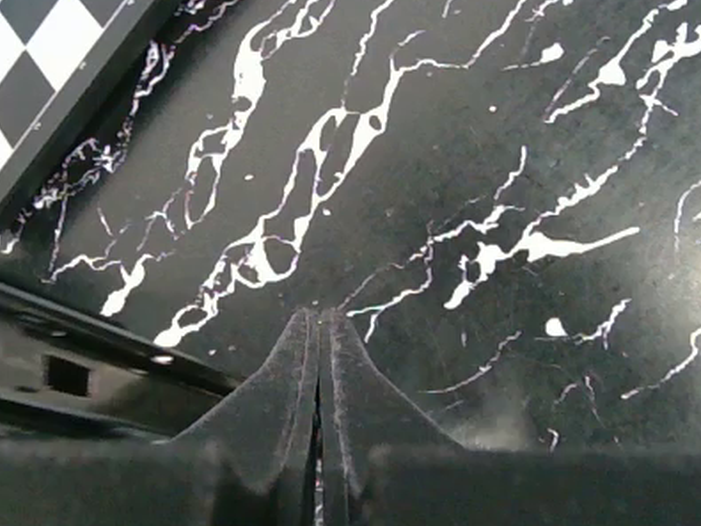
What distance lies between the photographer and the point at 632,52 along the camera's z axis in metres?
0.220

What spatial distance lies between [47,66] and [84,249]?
0.086 meters

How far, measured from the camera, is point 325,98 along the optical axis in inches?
10.53

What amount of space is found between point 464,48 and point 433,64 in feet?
0.039

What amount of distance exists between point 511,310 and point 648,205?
0.052m

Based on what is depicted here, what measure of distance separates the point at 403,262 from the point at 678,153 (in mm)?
93

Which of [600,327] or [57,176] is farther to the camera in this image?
[57,176]

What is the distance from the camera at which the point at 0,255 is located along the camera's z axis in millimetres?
339

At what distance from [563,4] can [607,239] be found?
81 mm

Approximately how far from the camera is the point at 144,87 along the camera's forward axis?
12.23 inches

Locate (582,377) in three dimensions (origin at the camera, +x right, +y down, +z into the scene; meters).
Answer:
(0.071, 0.035, 0.216)

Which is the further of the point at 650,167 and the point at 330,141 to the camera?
the point at 330,141

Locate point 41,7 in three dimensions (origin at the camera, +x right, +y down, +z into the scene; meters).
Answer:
(-0.145, -0.120, 0.316)

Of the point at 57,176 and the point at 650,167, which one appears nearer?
the point at 650,167

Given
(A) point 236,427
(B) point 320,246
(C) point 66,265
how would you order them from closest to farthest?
1. (A) point 236,427
2. (B) point 320,246
3. (C) point 66,265

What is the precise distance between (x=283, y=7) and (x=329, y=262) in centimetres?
10.9

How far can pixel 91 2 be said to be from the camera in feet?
0.993

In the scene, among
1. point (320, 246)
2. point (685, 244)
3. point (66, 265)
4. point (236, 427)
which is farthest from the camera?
point (66, 265)

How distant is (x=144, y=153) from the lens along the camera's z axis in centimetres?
30.5

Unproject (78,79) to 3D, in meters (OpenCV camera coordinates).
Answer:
(-0.120, -0.081, 0.300)

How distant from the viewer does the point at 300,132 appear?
271mm

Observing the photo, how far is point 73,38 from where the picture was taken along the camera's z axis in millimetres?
305

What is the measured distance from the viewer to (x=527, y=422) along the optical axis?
0.222 metres
